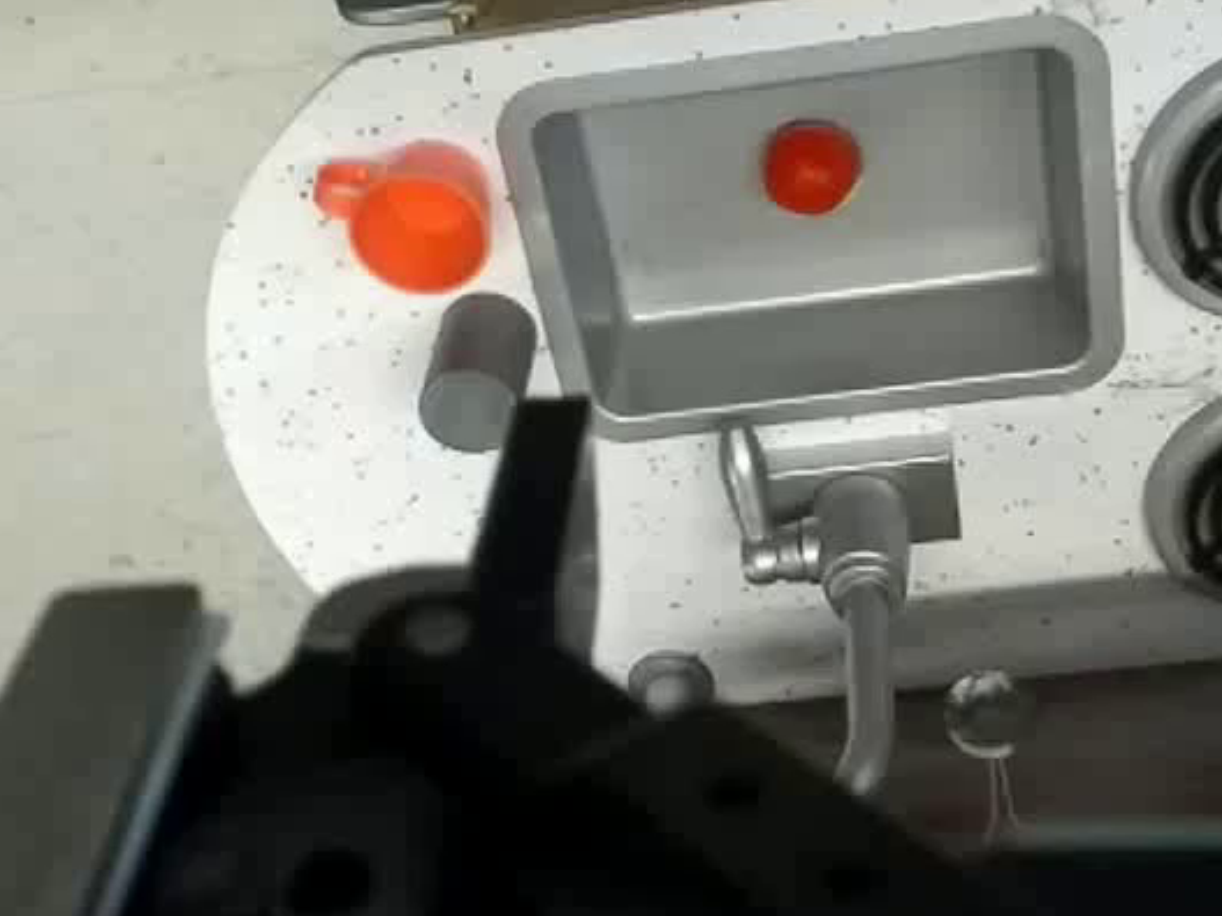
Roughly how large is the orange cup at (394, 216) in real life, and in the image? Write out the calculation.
Real size ≈ 7.0 cm
Edge pixels: (330, 216), (488, 216)
Size in the image = 488 - 330 = 158 px
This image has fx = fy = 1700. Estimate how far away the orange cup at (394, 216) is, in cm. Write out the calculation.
Depth = focal length · real size / size in the image = 1700 · 7.0 / 158 = 75.3 cm
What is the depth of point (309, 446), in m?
0.807
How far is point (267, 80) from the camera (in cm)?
131.1
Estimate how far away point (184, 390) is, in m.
1.475
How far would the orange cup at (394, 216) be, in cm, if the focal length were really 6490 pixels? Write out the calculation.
Depth = focal length · real size / size in the image = 6490 · 7.0 / 158 = 287.5 cm
